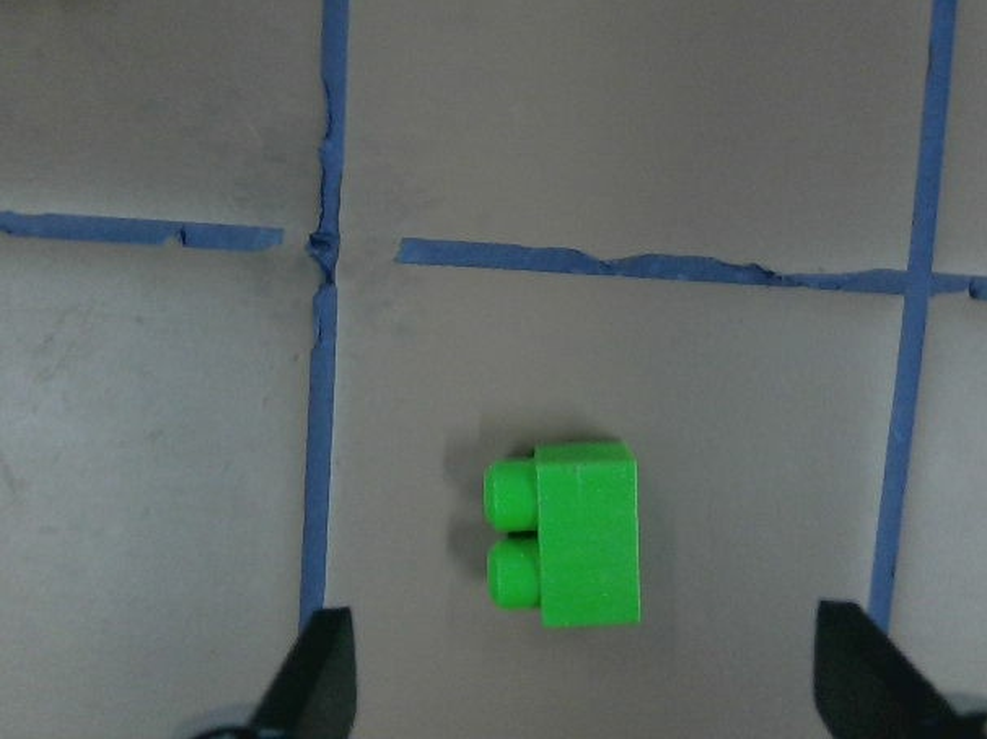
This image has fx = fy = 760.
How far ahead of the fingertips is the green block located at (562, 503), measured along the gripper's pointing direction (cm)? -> Approximately 11.9cm
